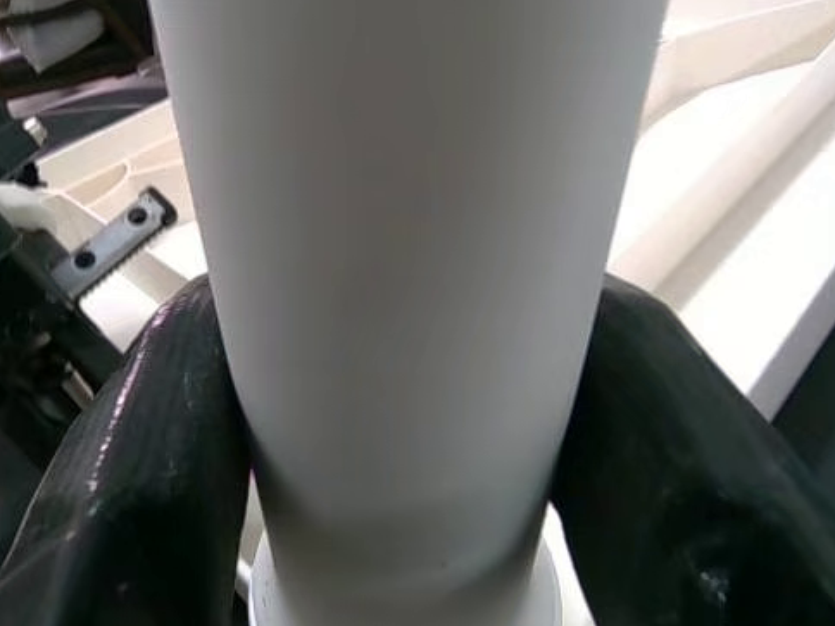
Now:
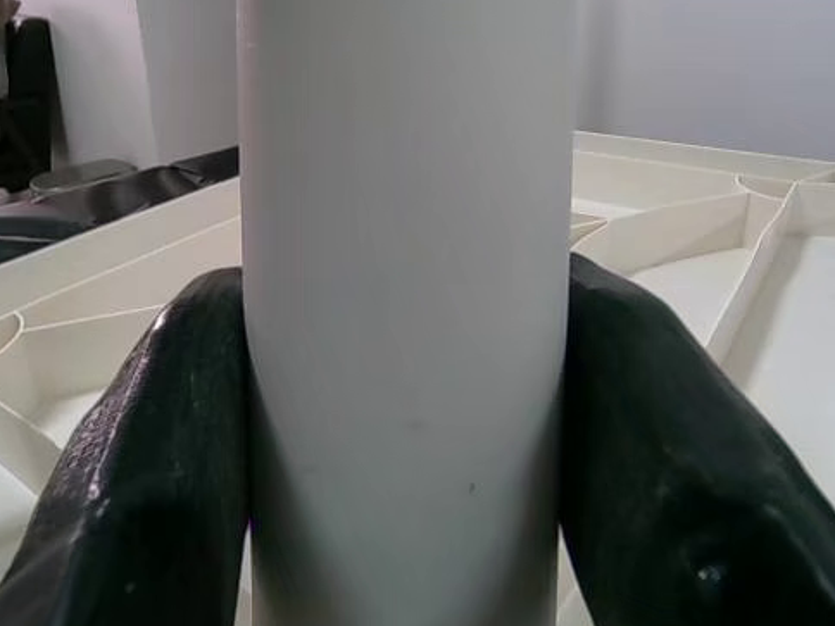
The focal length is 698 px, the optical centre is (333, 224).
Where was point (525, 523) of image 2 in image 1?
on the gripper
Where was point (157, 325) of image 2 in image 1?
on the gripper
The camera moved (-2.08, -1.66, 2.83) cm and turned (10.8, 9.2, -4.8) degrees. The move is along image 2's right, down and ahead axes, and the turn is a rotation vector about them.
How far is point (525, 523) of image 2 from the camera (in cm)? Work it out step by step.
Match in image 1: it moves with the camera, so can't triangulate
Depth ≈ 7.0 cm
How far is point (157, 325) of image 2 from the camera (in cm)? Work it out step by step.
Match in image 1: it moves with the camera, so can't triangulate
Depth ≈ 7.3 cm
